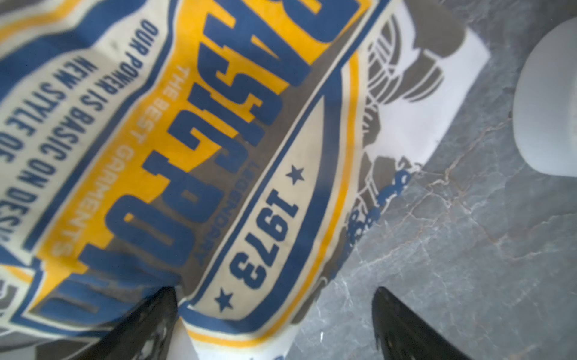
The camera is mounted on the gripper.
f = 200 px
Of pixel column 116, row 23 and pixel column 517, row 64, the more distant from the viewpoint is pixel column 517, row 64.
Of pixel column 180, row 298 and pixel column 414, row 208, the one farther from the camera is pixel column 414, row 208.
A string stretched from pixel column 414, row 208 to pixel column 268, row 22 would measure 12.6 centimetres.
